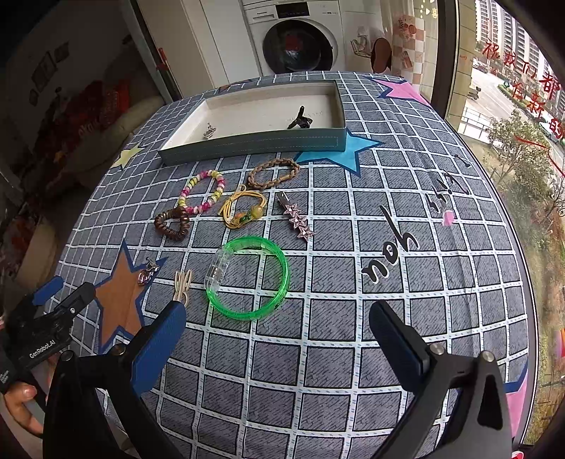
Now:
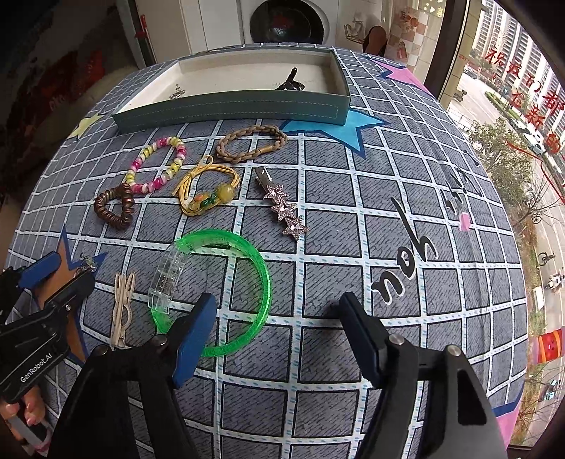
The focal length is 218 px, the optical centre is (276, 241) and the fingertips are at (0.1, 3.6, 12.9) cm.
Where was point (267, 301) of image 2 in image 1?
[286, 280]
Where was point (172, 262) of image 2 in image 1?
[221, 260]
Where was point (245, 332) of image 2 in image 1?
[271, 301]
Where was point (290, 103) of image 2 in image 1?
[301, 139]
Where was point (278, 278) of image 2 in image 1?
[294, 267]
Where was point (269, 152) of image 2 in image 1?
[287, 180]
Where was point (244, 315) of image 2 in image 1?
[271, 292]
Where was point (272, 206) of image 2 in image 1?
[289, 219]
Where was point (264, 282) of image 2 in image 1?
[284, 271]
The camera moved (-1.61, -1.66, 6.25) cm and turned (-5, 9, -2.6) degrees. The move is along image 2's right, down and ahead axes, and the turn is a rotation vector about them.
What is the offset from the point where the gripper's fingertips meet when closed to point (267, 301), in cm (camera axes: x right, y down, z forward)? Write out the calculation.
Same point in image 1: (286, 280)
Lens distortion: small
Corrected for the turn = (286, 280) rotated by (5, -9, 2.6) degrees = (250, 260)
Disparity in y = 260 - 301 = -41 px
Pixels from centre = 260 - 241 = 19 px
Depth = (focal length * move down - pixels from centre * move ahead) / disparity = (218 * (-1.66) - 19 * 6.25) / (-41) = (-361.88 - 118.75) / (-41) = -480.63 / (-41) = 11.7 cm
Right of the camera = (x - centre x) * depth / focal length = (267 - 276) * 11.7 / 218 = -0.5 cm
Down from the camera = (y - centre y) * depth / focal length = (301 - 241) * 11.7 / 218 = 3.2 cm
From the fingertips = (right, down, depth) - fingertips = (-0.5, 3.2, 11.7) - (0.1, 3.6, 12.9) = (-0.6, -0.4, -1.2) cm
Between the fingers? yes
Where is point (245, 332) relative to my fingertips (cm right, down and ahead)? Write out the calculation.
Same point in image 1: (271, 301)
Lens distortion: small
Corrected for the turn = (271, 301) rotated by (5, -9, 2.6) degrees = (234, 281)
Disparity in y = 281 - 332 = -51 px
Pixels from centre = 281 - 241 = 40 px
Depth = (focal length * move down - pixels from centre * move ahead) / disparity = (218 * (-1.66) - 40 * 6.25) / (-51) = (-361.88 - 250) / (-51) = -611.88 / (-51) = 12.0 cm
Right of the camera ≈ -1.8 cm
Down from the camera ≈ 5.4 cm
From the fingertips = (right, down, depth) - fingertips = (-1.8, 5.4, 12.0) - (0.1, 3.6, 12.9) = (-1.9, 1.8, -0.9) cm
Between the fingers? maybe
